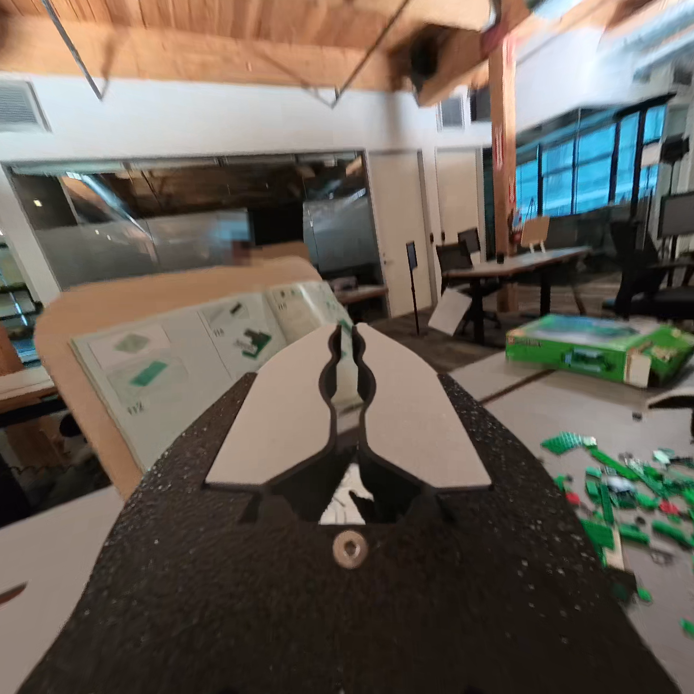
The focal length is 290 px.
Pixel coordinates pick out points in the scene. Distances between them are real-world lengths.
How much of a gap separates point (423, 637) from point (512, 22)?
4.582 meters

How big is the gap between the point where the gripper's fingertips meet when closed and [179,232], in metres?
3.874

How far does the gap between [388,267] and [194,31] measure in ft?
10.783

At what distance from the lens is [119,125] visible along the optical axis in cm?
285.1

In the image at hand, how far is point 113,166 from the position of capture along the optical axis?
9.710 ft

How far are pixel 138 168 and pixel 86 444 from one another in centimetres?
276.6

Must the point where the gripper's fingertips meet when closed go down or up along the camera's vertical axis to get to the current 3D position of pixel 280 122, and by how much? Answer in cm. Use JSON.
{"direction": "up", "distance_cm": 264.8}

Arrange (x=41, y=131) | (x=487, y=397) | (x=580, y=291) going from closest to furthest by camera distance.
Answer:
(x=487, y=397), (x=41, y=131), (x=580, y=291)

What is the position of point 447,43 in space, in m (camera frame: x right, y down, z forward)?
(1.208, -3.640, 3.493)

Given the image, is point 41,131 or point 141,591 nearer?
point 141,591

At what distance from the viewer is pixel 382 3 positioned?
2.463m

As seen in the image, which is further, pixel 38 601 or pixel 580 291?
pixel 580 291

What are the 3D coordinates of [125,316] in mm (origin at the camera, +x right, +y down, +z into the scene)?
(-190, -26, 250)

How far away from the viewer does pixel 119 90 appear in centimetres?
279.6

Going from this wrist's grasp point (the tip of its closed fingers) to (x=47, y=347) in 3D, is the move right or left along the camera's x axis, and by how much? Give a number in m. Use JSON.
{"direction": "left", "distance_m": 0.217}

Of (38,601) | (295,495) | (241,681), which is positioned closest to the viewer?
(241,681)

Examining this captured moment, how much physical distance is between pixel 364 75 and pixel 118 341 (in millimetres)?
4852

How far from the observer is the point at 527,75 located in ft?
13.099

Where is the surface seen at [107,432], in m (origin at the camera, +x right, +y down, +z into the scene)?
(-0.183, 0.065, 0.222)

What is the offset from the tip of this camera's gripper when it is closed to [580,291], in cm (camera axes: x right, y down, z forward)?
(344.3, -81.4, 414.7)

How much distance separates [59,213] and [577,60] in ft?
20.025

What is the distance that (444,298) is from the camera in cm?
302.1

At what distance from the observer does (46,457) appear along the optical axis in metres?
2.042

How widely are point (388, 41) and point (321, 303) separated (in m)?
4.780

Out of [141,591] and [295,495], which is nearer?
[141,591]

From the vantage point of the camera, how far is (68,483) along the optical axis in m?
1.879

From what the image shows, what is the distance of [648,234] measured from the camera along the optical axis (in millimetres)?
2096
